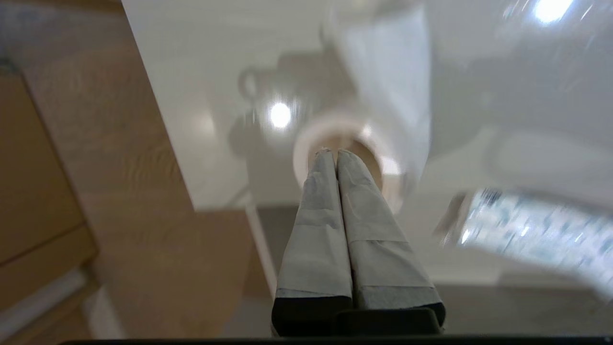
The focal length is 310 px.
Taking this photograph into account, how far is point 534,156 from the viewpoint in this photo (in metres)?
0.417

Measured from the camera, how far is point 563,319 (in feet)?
1.326

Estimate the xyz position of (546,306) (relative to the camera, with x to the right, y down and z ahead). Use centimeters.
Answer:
(33.4, 18.2, 42.9)

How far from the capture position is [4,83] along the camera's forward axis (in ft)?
3.897

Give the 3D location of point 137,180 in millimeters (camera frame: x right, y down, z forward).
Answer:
(-682, 16, 1235)

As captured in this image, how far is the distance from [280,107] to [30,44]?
1449mm

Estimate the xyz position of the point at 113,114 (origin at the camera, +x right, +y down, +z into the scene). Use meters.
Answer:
(-0.736, -0.235, 1.165)

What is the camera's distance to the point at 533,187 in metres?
0.428

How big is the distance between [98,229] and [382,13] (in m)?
1.608

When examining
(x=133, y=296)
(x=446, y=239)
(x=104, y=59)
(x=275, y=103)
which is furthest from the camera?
(x=133, y=296)

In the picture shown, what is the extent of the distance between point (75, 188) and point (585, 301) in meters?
1.719

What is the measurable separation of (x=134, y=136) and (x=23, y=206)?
1.738 ft

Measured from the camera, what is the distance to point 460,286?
1.632 feet

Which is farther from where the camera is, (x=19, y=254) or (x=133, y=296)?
(x=133, y=296)

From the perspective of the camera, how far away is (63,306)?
1338 millimetres

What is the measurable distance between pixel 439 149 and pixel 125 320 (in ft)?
5.893

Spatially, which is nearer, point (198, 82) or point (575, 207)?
point (198, 82)

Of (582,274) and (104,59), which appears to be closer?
(582,274)

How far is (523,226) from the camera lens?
39.5cm

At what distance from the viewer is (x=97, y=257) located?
148.8 cm

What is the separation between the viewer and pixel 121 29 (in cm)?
103.8

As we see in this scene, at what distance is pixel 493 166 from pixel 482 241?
0.107m

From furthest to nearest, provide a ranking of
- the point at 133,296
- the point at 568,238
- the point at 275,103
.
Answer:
the point at 133,296
the point at 568,238
the point at 275,103
